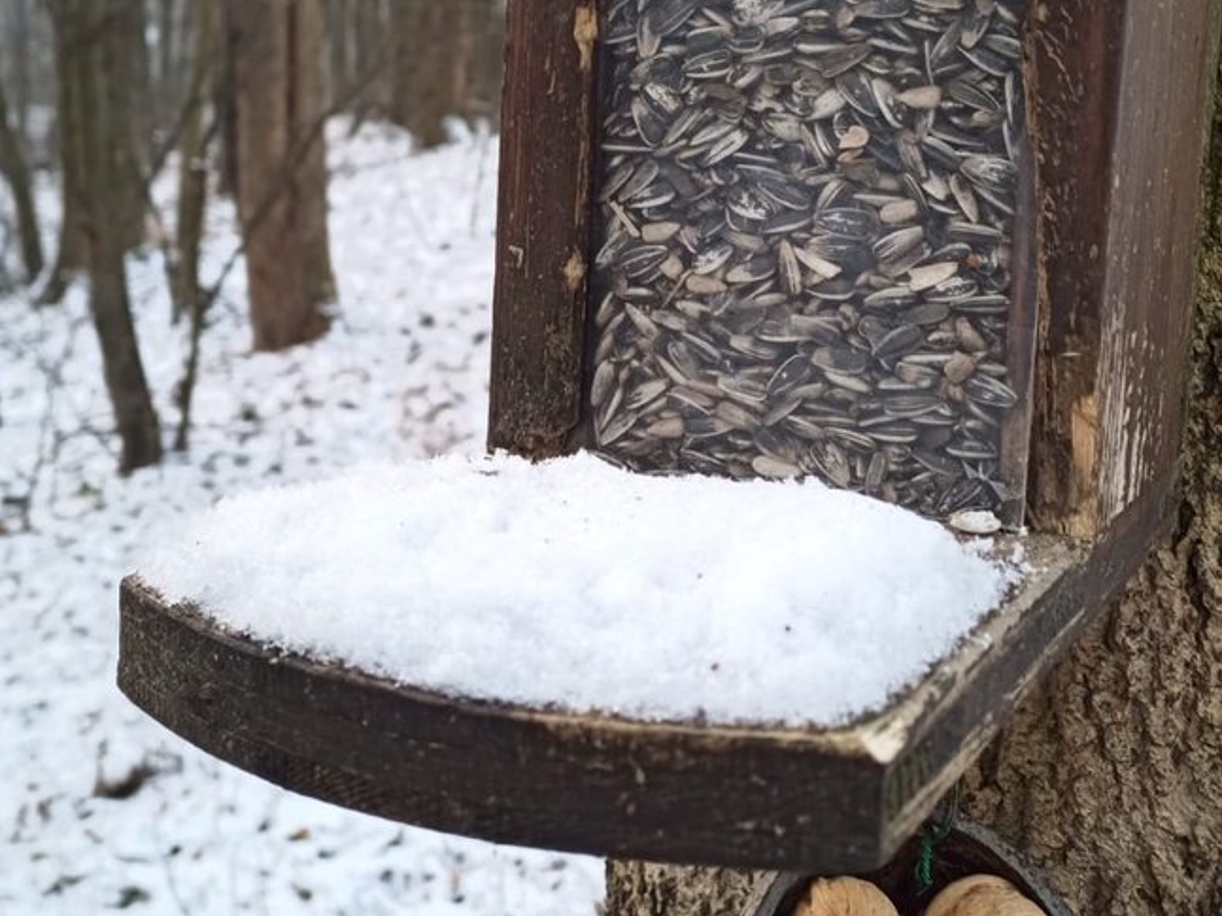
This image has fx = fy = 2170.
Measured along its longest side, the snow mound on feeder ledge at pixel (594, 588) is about 20.5 cm.
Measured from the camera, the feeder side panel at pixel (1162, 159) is 62.8 cm away.
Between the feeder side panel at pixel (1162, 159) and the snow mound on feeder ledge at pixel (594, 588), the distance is 22.3 cm.
